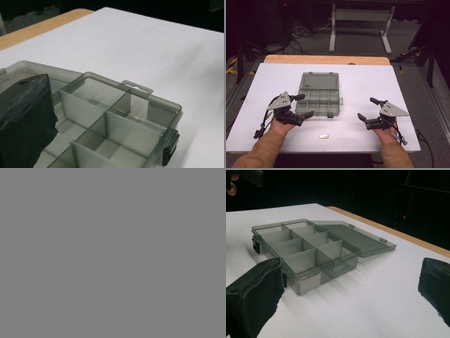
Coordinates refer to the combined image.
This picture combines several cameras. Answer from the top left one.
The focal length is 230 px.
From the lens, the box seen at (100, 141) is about 24.5 centimeters away.
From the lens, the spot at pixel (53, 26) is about 60.3 centimeters away.
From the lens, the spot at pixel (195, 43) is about 46.3 centimeters away.
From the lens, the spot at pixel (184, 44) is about 46.0 centimeters away.
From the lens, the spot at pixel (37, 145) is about 8.5 centimeters away.
